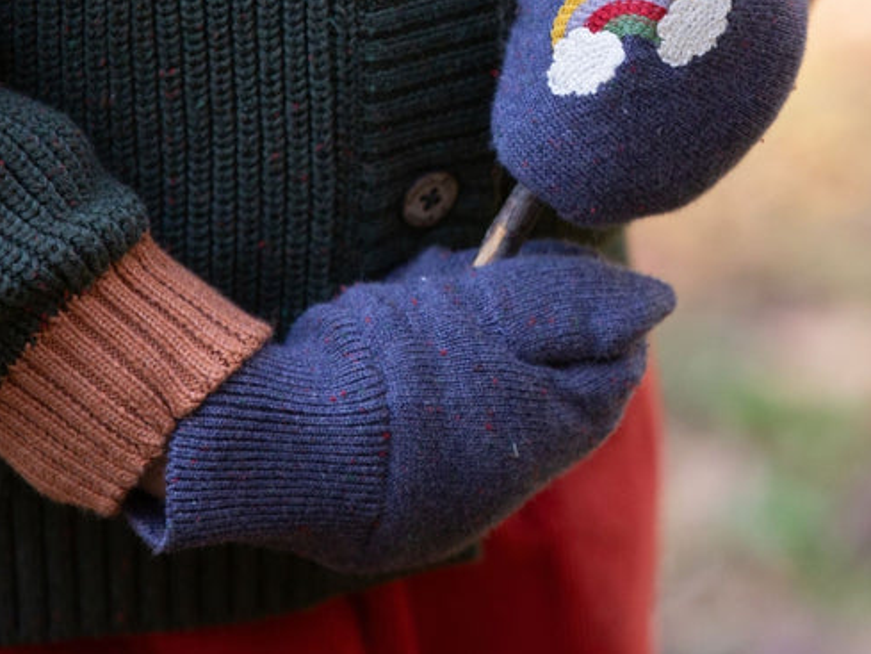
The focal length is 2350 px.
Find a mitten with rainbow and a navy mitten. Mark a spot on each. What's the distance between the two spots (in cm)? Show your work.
Mitten with rainbow: pixel (649, 31), depth ≈ 61.3 cm
Navy mitten: pixel (410, 408), depth ≈ 62.9 cm
Difference in the image plane ≈ 11.8 cm
Depth difference = 62.9 − 61.3 = 1.6 cm
Distance = √(difference in the image plane² + depth difference²) = √(11.8² + 1.6²) = 11.9 cm
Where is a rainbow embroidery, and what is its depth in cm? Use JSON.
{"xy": [626, 18], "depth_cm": 61.4}
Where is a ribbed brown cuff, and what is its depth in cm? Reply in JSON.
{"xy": [116, 380], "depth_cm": 62.8}
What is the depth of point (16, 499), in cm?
69.2
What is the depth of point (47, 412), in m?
0.629
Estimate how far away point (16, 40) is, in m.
0.670
